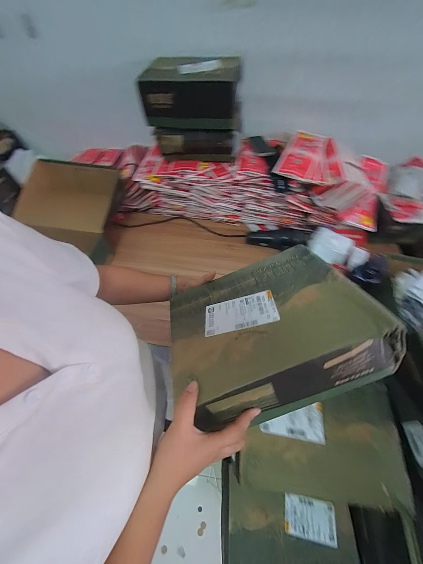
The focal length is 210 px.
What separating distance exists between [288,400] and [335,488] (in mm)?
245

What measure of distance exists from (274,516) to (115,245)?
103.9 centimetres

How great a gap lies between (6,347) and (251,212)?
909 mm

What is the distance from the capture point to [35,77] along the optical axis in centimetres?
95.1

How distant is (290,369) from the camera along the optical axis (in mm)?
264

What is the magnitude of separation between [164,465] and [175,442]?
23 millimetres

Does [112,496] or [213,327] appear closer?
[112,496]

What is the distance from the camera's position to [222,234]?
3.128 ft

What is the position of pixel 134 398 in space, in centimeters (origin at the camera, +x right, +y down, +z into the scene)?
(-8.9, 13.7, 24.4)

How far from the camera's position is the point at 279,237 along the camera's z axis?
0.856 meters

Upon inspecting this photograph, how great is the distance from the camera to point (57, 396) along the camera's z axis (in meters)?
0.176

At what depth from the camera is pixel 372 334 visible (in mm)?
257

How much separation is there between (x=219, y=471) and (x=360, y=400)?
38.71 inches

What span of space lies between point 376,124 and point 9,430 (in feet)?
5.174

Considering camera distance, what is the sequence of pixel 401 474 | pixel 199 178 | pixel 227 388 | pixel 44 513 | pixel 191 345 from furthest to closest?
pixel 199 178 > pixel 401 474 > pixel 191 345 > pixel 227 388 > pixel 44 513

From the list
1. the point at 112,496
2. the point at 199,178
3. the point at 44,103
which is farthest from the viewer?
the point at 44,103

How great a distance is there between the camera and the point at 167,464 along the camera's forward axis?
0.239m

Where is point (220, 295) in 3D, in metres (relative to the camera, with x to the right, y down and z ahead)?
(0.020, 0.027, 0.430)

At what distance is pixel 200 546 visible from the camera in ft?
3.098

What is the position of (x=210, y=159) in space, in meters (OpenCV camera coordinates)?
(-0.005, -0.489, 0.841)

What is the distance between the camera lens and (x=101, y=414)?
20.2 centimetres

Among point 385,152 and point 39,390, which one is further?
point 385,152

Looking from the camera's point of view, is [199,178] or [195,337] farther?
[199,178]
